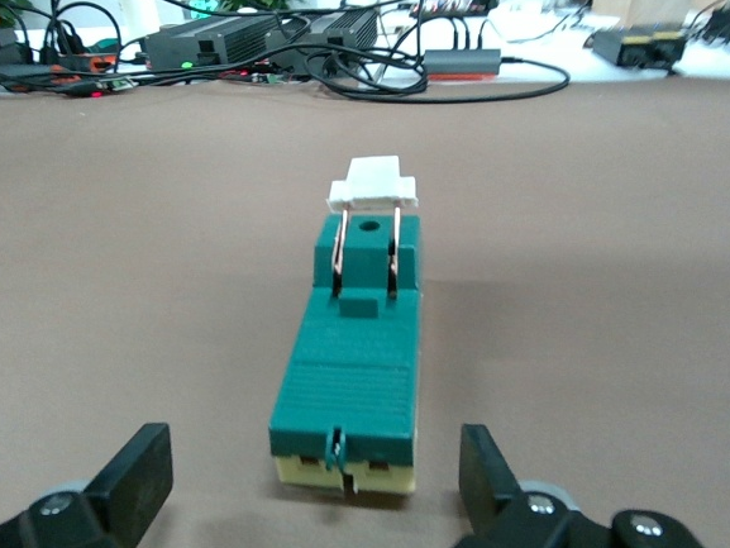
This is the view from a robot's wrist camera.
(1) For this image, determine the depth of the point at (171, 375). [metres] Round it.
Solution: Somewhere near 0.20 m.
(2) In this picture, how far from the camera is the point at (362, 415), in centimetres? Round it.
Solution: I'd say 14 cm.
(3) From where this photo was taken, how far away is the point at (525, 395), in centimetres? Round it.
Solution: About 19 cm.
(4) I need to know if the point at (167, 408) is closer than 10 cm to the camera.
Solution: No
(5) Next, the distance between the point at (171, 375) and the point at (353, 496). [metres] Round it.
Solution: approx 0.10 m
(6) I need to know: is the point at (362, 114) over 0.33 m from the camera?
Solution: Yes
